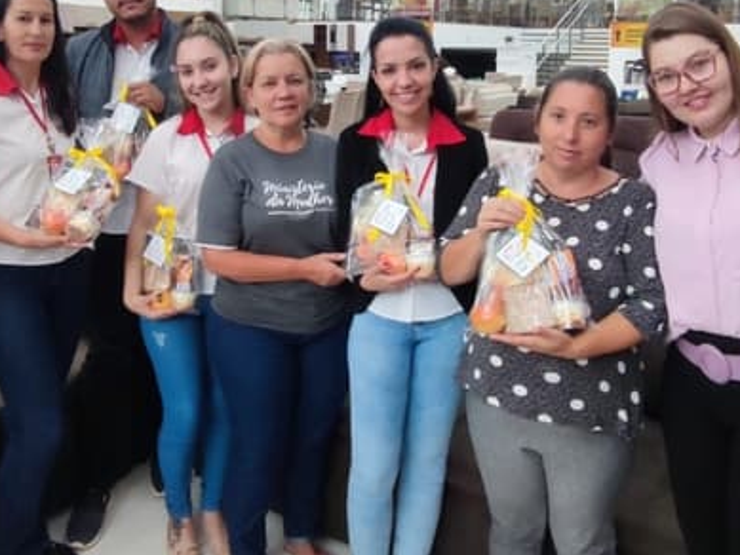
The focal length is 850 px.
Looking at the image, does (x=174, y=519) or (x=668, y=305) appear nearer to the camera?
(x=668, y=305)

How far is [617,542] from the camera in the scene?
6.57 ft

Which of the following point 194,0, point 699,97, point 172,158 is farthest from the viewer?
point 194,0

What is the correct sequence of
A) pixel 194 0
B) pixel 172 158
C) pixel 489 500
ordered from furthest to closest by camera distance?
pixel 194 0, pixel 172 158, pixel 489 500

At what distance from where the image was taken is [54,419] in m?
2.25

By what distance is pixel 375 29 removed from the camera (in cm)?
191

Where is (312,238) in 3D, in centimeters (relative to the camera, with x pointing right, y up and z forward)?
(-14, 9, 203)

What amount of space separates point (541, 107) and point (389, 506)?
1035mm

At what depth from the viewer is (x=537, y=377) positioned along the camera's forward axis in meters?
1.71

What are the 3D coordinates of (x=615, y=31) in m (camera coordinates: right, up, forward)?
(3.21, 3.23, 11.11)

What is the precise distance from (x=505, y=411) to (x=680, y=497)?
1.20ft

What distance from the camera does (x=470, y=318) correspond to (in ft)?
5.77

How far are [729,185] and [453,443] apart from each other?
1.11 meters

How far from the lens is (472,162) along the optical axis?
1.94 m

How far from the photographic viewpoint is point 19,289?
213 cm

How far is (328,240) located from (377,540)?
2.48 feet

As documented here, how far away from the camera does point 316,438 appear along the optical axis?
2.23 meters

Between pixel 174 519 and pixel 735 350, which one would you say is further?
pixel 174 519

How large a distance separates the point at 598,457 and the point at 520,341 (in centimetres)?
32

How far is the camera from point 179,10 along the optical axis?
15.0 metres

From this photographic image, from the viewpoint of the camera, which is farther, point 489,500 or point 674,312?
point 489,500

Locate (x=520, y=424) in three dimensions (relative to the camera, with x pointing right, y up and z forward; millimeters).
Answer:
(304, -297, 1745)

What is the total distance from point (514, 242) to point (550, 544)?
2.90 ft
